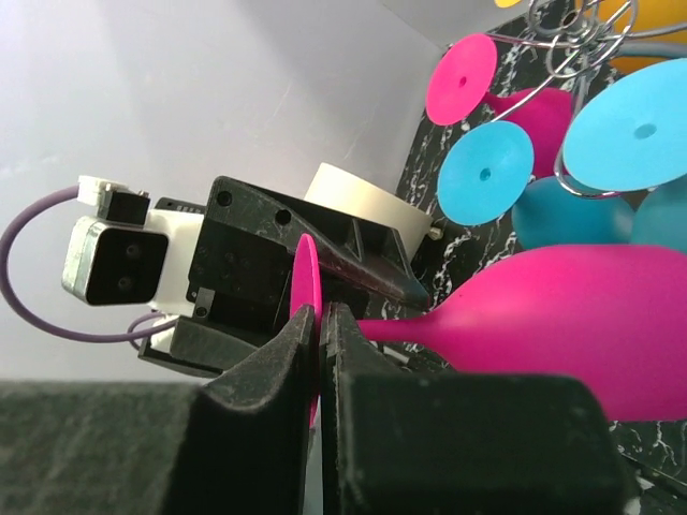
* **the spot at 429,50-the spot at 341,291 closer to camera:** the spot at 341,291
* **d(the spot at 429,50, the spot at 551,158):** 0.803m
* **the spot at 116,74 camera distance:** 0.754m
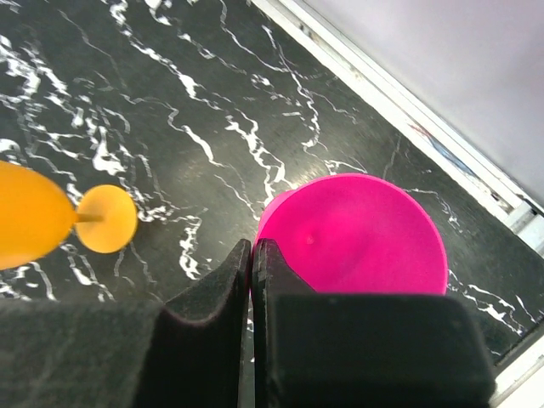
* **the spot at 341,129-the spot at 524,57 closer to camera:** the spot at 524,57
* **d(the spot at 399,123, the spot at 396,240):** 0.192m
* **the spot at 399,123 camera distance:** 0.324m
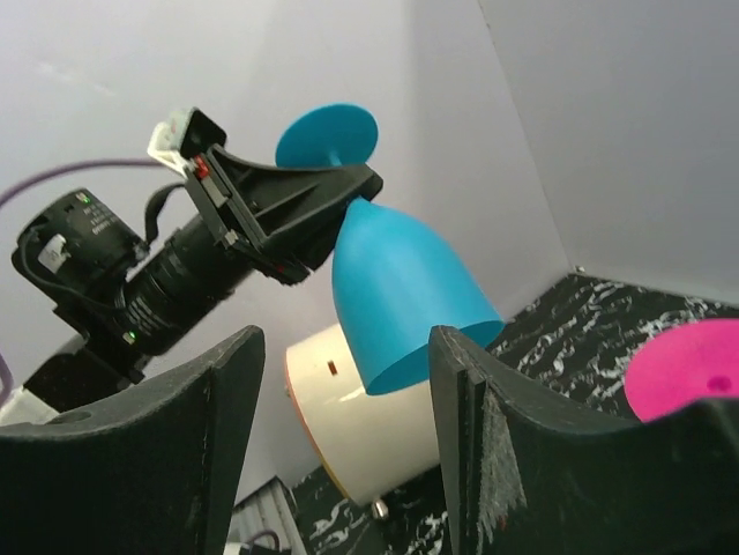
* **the spot at 583,171-the spot at 10,301 closer to camera:** the spot at 10,301
* **d(the spot at 280,131, the spot at 206,456):** 0.674m
* **the spot at 280,131 camera distance:** 0.701m
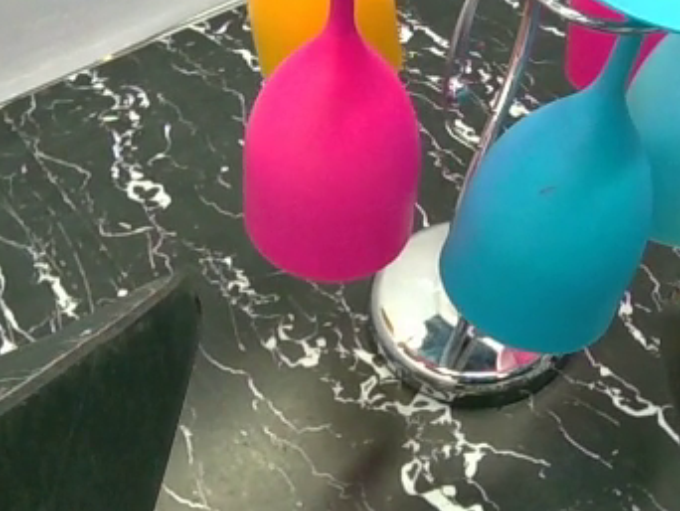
* **the spot at 420,287-the spot at 130,474 closer to camera:** the spot at 130,474
* **d(the spot at 436,492, the spot at 420,287):** 0.137m
* **the spot at 259,444 camera distance:** 0.499m
